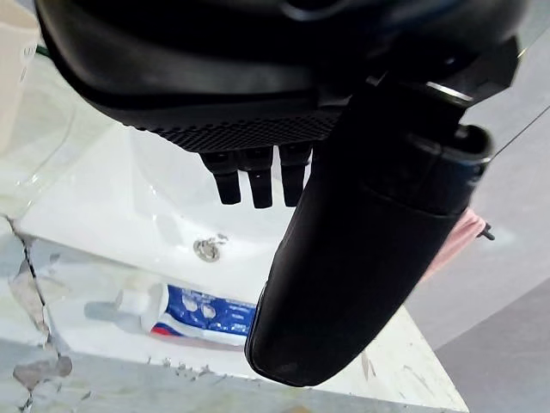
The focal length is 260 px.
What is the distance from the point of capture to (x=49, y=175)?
23.9cm

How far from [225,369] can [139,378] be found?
64 millimetres

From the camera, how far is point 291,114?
6.1 centimetres

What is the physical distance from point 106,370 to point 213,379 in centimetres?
7.6

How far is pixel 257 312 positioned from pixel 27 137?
30.9 centimetres

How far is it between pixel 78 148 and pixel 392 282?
0.349 metres

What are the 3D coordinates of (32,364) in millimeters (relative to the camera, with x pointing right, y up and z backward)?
(-160, -91, -160)

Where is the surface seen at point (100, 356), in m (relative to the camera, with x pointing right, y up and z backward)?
(-0.125, -0.092, -0.173)

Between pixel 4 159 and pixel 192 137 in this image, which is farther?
pixel 4 159

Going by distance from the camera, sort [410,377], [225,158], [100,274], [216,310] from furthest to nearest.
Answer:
[410,377] → [216,310] → [100,274] → [225,158]

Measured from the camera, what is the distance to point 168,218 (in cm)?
48.2

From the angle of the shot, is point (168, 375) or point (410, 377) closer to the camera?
point (168, 375)

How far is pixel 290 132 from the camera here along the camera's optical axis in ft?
0.241

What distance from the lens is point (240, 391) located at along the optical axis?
0.223 meters

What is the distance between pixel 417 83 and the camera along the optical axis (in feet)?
0.166

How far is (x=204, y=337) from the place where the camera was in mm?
225

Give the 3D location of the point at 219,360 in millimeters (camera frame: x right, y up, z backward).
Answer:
(-59, -121, -222)

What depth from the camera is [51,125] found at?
0.281 meters

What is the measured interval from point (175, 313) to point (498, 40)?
0.819 ft

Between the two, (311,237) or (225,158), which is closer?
(311,237)

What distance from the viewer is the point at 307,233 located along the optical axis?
0.204 feet

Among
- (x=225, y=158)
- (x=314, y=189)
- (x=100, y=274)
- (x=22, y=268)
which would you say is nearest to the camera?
(x=314, y=189)
